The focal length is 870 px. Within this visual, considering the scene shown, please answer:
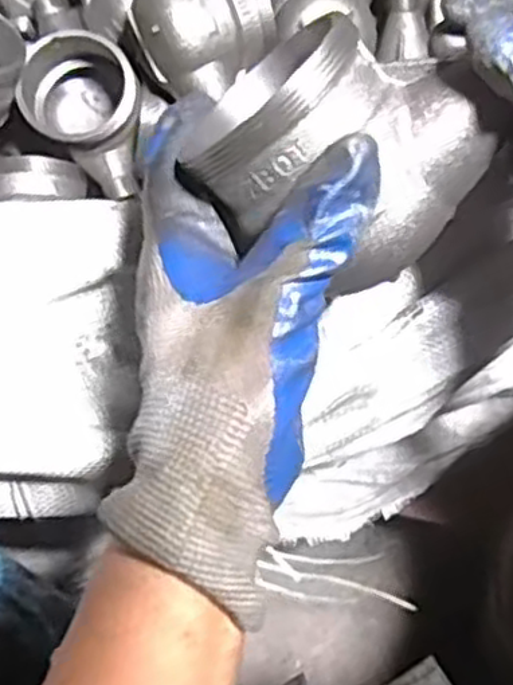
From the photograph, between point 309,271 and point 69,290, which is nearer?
point 309,271

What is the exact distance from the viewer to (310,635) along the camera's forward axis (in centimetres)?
78.4

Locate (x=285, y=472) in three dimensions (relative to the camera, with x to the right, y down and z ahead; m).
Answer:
(0.010, 0.042, 0.291)

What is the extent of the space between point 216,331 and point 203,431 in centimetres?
3.1

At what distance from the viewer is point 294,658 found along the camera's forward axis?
30.30 inches

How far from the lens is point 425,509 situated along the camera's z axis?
67.6 cm

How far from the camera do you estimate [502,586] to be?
2.029 feet

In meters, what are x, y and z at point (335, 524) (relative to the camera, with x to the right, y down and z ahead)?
(0.056, 0.128, 0.629)

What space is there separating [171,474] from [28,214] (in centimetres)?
20.4

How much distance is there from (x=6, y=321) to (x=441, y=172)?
21.8 centimetres

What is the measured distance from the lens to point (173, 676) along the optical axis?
27.1cm

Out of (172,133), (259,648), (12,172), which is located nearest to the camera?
(172,133)

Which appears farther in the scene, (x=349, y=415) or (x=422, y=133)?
(x=349, y=415)

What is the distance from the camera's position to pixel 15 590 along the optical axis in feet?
1.58

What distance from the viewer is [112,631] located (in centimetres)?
27.6

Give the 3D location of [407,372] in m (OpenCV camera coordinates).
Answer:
(0.073, 0.014, 0.418)

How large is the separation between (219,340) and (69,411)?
5.90 inches

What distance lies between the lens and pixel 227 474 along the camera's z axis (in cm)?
26.9

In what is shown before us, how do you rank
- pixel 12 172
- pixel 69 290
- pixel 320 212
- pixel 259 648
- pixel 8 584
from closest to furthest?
1. pixel 320 212
2. pixel 69 290
3. pixel 8 584
4. pixel 12 172
5. pixel 259 648

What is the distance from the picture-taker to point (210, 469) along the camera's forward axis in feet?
0.88

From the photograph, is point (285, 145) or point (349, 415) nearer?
point (285, 145)

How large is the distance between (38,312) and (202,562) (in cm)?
18.6

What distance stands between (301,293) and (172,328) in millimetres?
44
